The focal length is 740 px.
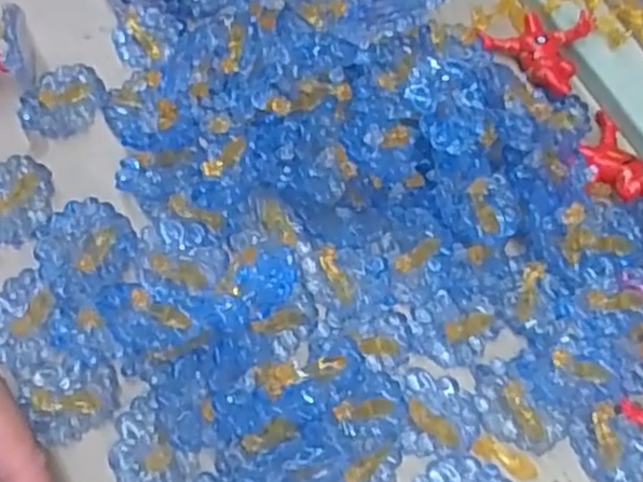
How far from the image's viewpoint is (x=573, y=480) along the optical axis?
0.284 metres

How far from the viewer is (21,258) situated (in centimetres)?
29.0

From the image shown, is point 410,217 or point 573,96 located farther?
point 573,96

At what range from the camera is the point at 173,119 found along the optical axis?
11.78 inches

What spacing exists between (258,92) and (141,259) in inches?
3.20

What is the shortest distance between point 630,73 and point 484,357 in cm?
14.7

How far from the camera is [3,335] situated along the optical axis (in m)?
0.278

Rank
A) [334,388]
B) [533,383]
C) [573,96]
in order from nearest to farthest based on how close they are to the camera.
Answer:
[334,388] → [533,383] → [573,96]

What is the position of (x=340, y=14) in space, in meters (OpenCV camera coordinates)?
(0.008, -0.095, 0.309)

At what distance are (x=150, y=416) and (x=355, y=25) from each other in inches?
6.83

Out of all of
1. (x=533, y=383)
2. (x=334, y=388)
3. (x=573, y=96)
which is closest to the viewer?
(x=334, y=388)

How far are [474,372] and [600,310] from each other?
0.056 m

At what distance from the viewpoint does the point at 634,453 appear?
11.25 inches

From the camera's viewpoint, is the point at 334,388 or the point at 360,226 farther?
the point at 360,226

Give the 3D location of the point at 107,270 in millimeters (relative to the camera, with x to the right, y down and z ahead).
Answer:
(-82, 11, 282)

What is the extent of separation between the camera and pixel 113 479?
268mm

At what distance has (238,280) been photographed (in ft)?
0.917

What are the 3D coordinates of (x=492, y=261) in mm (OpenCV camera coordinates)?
(68, 8, 298)

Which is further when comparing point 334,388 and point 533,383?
point 533,383

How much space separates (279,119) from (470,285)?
0.330 feet

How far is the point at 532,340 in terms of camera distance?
297 millimetres

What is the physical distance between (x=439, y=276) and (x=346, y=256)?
1.48 inches

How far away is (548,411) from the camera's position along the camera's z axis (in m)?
0.283
